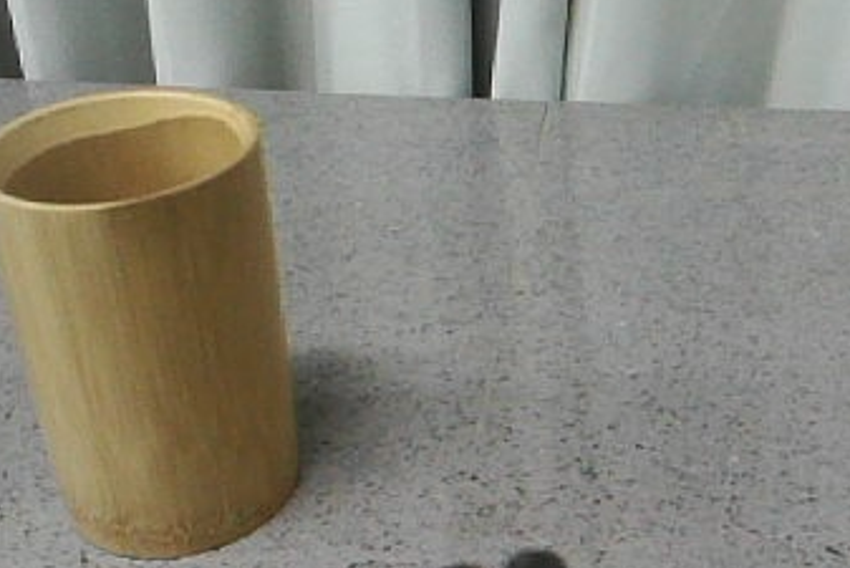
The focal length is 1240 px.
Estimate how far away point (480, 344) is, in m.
0.501
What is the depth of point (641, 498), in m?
0.422
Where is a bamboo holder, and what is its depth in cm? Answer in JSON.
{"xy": [150, 357], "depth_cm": 35.5}
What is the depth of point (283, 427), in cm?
41.1
